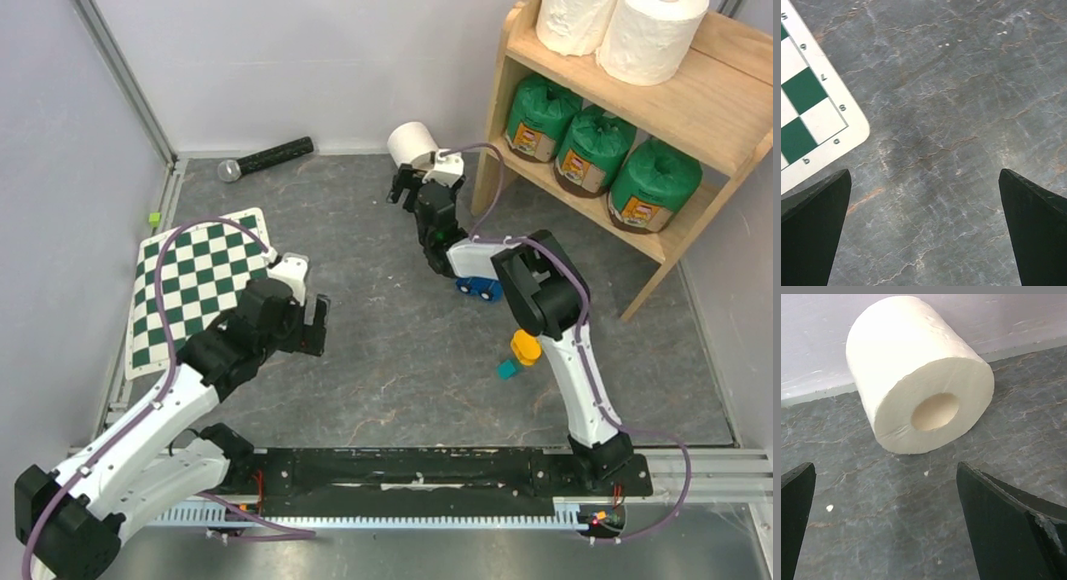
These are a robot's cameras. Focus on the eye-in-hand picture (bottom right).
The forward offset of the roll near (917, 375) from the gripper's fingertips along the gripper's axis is 57 mm.
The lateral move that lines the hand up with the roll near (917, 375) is 20 mm right.
